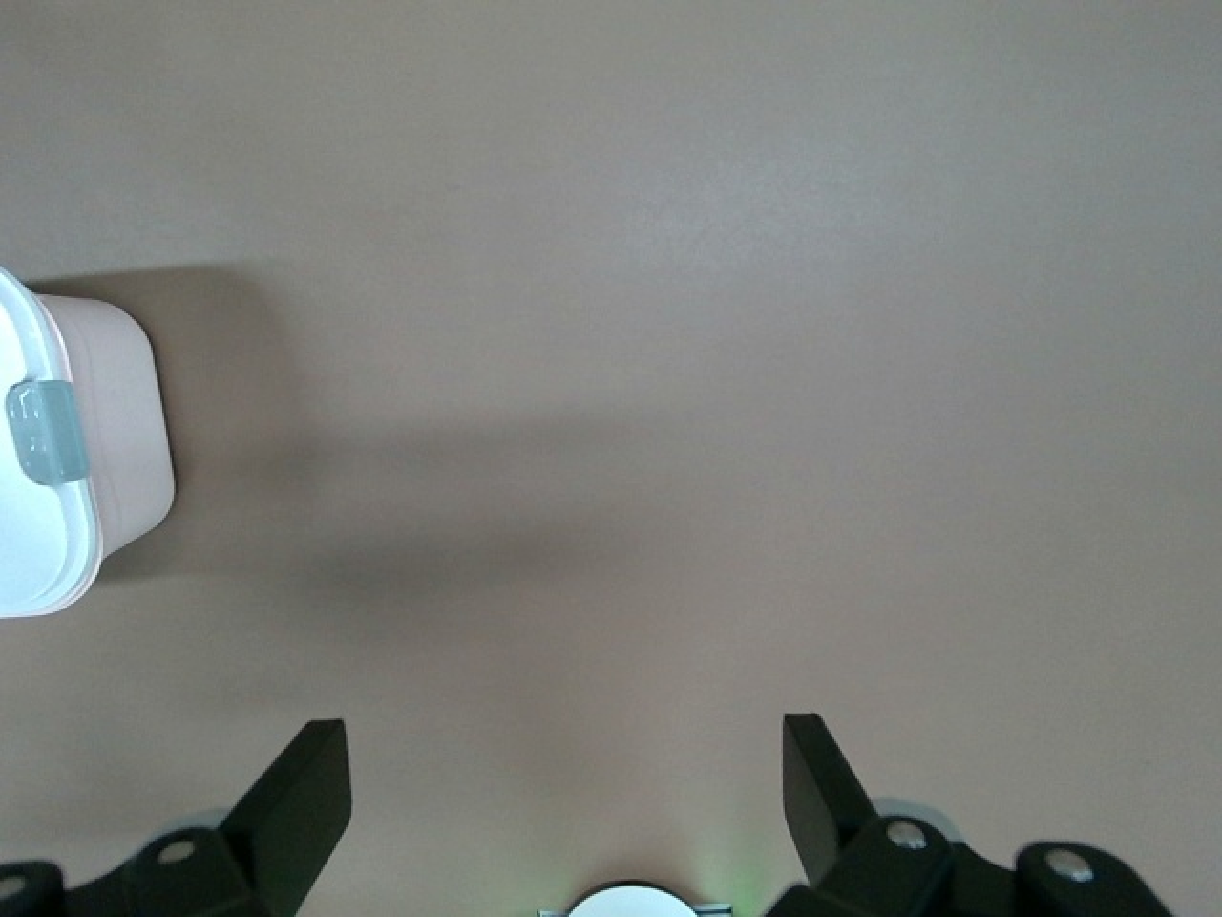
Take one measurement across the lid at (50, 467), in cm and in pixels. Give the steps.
Actual span ≈ 19.2 cm
Edges: (50, 321), (50, 610)
Apparent span = 610 - 321 = 289 px
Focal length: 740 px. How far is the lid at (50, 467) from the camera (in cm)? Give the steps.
Distance = focal length * actual span / apparent span = 740 * 19.2 / 289 = 49.2 cm
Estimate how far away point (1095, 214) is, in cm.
55.9
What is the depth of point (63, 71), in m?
0.562
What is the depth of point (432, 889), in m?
0.701
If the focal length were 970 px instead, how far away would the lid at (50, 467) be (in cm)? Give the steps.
Distance = focal length * actual span / apparent span = 970 * 19.2 / 289 = 64.4 cm
